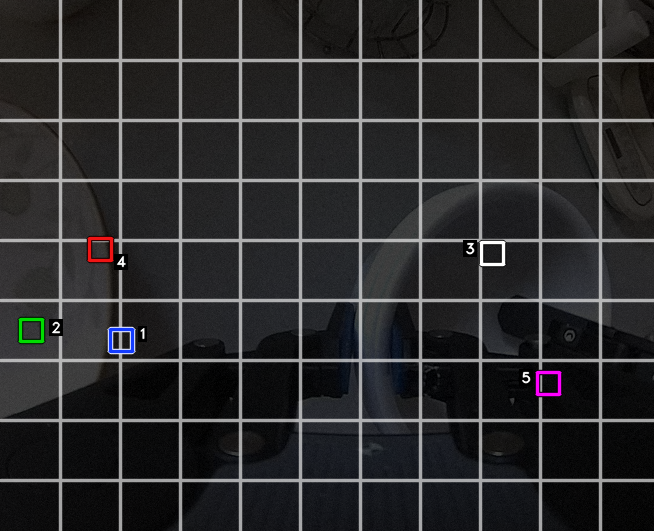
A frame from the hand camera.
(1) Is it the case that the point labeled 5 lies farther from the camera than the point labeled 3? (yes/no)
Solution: no
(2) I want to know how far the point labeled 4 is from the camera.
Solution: The camera is 7.1 inches from the point labeled 4.
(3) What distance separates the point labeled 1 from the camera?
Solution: 8.8 inches.
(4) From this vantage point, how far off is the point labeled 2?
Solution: The camera is 7.5 inches from the point labeled 2.
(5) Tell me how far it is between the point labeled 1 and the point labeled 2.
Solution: approx 2.0 inches
